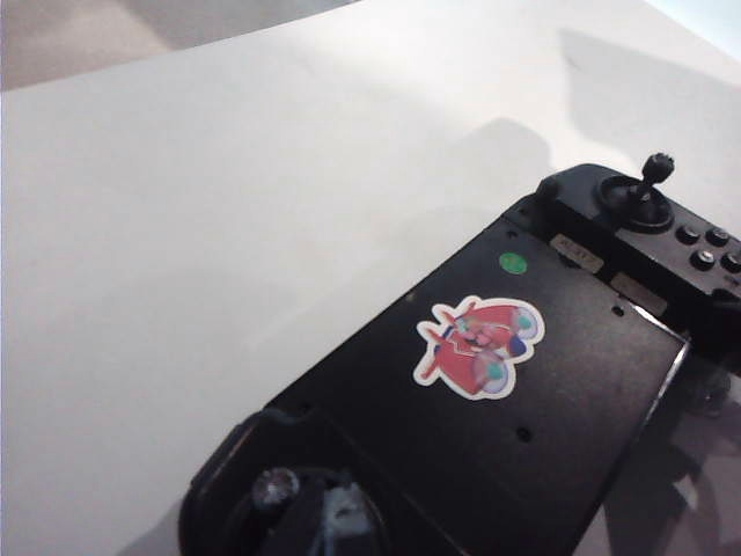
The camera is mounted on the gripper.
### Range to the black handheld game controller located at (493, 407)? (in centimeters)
From where the picture was taken, the black handheld game controller located at (493, 407) is about 15.0 centimetres away.

